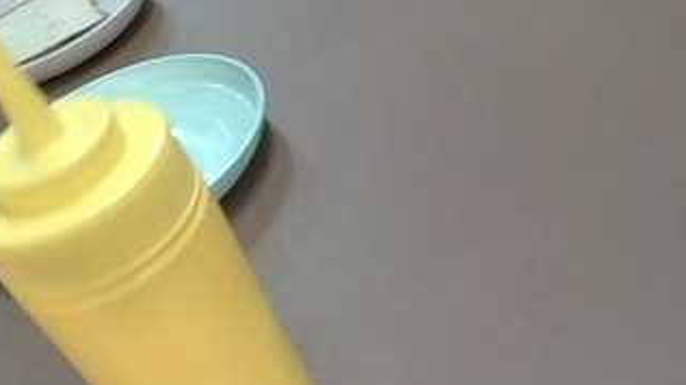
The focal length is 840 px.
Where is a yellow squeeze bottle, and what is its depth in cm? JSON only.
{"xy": [91, 210], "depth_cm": 20.4}
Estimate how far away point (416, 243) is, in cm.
40.6
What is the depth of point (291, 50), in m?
0.582
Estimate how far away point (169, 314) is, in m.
0.228
